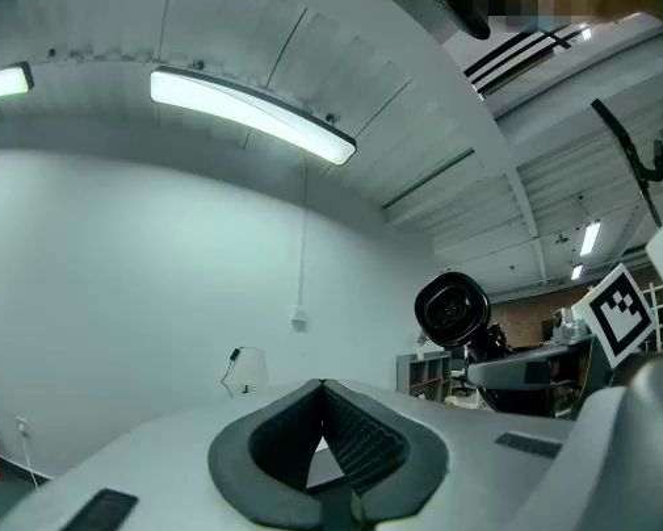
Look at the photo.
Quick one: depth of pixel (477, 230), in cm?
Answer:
250.7 cm.
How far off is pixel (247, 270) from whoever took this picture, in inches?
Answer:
46.9 in.
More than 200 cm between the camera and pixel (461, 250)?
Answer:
Yep.
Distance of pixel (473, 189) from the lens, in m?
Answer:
1.808 m.
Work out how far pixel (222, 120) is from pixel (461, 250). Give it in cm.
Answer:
363.1 cm.
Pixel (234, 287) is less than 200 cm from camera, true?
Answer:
Yep.
